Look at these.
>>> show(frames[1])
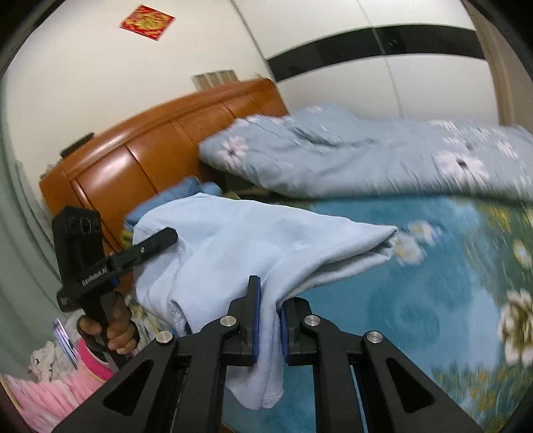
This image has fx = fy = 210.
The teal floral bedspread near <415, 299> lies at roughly 0.302 m from the camera.
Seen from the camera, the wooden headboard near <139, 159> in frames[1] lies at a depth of 0.718 m.
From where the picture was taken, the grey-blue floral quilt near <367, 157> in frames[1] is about 0.710 m away.
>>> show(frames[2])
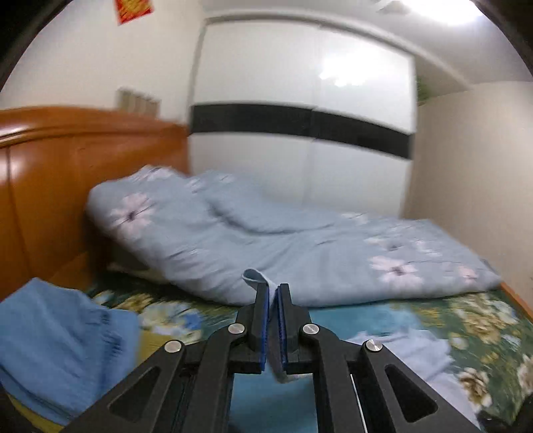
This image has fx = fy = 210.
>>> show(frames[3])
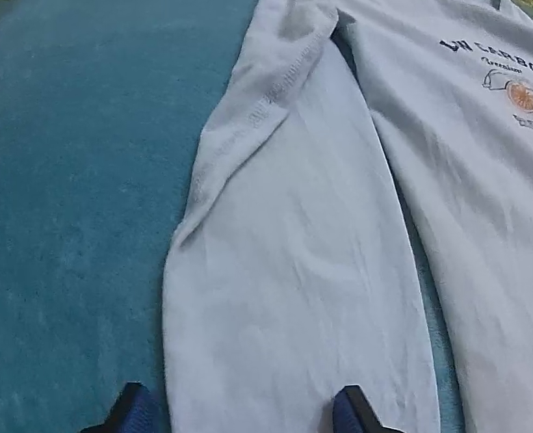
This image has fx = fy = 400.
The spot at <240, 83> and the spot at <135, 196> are 0.076 m apart.
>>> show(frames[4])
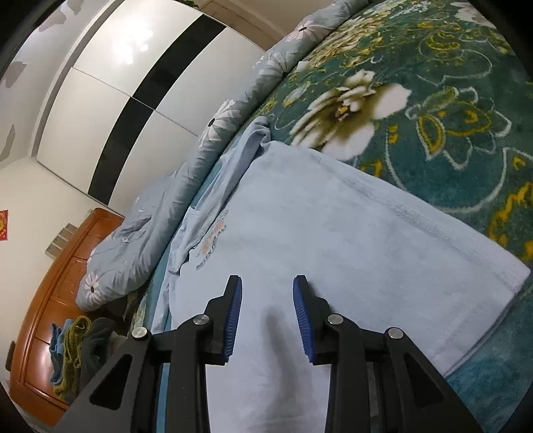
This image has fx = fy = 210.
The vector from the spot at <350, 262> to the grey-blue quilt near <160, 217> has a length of 0.742 m.
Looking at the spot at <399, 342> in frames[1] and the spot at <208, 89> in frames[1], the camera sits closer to the spot at <399, 342> in frames[1].
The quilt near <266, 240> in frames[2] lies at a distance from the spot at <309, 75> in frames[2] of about 1.576 m.
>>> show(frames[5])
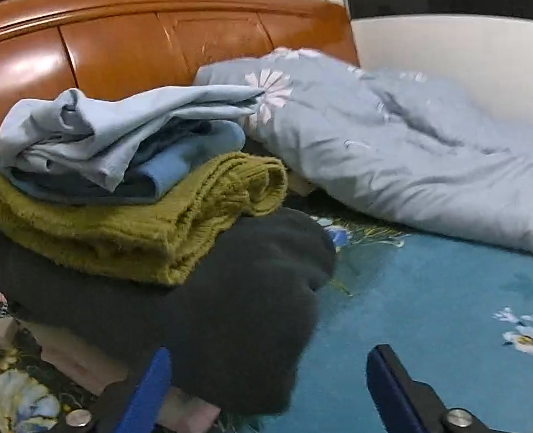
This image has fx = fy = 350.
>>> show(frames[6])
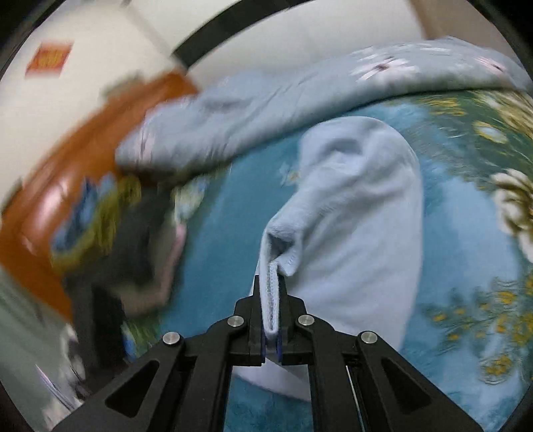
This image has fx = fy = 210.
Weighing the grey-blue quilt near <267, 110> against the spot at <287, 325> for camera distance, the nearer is the spot at <287, 325>.
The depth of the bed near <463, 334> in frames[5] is 0.346 m.
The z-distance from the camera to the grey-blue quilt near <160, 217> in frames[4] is 0.697 m.
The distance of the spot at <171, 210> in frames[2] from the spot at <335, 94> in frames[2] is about 1.684 m.
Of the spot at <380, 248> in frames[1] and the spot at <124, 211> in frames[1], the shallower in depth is the spot at <380, 248> in frames[1].
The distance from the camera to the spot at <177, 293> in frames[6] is 0.390 m.
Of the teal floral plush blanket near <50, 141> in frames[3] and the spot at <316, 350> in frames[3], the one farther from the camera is the teal floral plush blanket near <50, 141> in frames[3].
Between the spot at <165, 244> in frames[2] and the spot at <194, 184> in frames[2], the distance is 0.367 m.
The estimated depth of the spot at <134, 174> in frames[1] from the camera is 0.702 m.
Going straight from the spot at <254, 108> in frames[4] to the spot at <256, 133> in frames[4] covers 0.324 m.
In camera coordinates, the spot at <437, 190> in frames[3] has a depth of 0.178 m.
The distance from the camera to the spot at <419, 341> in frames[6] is 0.135 m.
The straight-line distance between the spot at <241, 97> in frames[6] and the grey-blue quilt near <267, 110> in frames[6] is 0.365 m.
